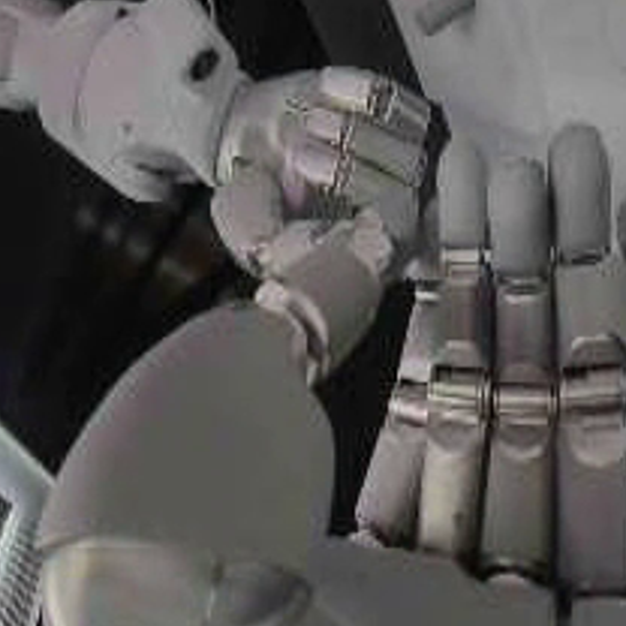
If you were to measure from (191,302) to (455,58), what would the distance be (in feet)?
4.637

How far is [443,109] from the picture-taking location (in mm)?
355

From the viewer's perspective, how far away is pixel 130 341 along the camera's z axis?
5.097 ft

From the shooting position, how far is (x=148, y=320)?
1.550 m

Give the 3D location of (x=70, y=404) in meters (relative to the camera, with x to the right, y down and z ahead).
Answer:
(-1.113, 0.336, 1.651)

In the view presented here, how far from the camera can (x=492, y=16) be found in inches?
8.27

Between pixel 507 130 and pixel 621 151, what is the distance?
0.364 feet

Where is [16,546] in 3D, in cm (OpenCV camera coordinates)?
(-132.6, 82.6, 141.3)

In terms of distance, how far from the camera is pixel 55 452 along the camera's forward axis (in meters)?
1.742

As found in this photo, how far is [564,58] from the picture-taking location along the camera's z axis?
179 millimetres

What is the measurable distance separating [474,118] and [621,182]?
0.499ft

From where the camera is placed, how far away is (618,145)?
17.4 centimetres

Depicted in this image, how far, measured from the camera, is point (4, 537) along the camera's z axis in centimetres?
136.8

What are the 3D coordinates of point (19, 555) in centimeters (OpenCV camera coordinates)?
(-131.5, 85.9, 141.1)

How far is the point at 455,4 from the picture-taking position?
0.205 m
